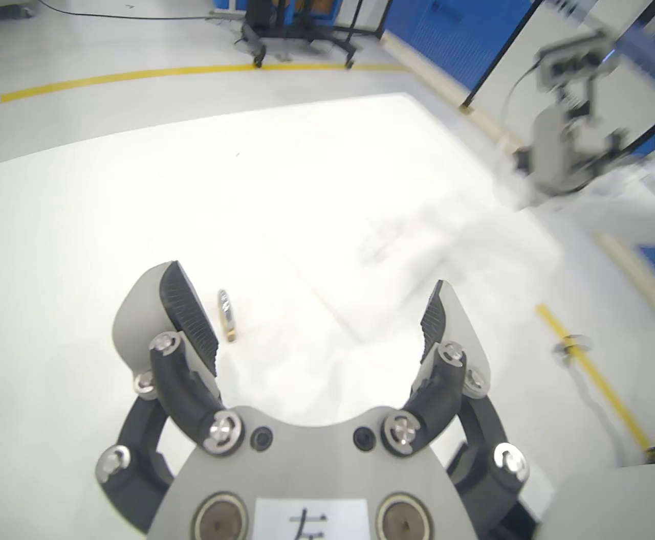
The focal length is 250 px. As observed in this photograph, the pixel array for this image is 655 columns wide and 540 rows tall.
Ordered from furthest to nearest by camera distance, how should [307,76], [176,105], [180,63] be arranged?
[307,76]
[180,63]
[176,105]

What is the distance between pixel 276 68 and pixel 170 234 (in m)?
2.283

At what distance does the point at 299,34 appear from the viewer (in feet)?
6.751

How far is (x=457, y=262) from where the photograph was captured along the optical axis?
16.53 inches

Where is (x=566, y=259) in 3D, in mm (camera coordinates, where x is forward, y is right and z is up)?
(1858, 2010, 88)

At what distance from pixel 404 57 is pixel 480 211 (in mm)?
3532

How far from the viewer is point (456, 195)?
1.691 feet

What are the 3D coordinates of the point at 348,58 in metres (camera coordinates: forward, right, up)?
(2.250, 0.287, 2.023)

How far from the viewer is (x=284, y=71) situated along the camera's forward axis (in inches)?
75.65

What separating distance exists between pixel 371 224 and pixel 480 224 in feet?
0.887

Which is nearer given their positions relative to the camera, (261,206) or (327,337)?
(327,337)

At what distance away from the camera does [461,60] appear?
249.7cm

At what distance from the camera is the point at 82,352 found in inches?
8.38

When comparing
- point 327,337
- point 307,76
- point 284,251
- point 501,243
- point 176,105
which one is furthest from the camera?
point 307,76

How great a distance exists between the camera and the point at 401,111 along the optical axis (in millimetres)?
617

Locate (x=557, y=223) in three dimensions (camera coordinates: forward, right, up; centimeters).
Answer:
(205.3, 213.1, 41.1)

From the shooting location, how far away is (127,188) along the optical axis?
0.970 ft

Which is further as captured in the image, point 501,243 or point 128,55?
point 128,55

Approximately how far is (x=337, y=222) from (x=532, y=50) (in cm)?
324.6

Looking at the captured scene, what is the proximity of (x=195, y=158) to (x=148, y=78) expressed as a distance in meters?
1.799

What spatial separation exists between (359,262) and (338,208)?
98mm

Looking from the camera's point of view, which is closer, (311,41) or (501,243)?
(501,243)

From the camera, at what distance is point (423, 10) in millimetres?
2481
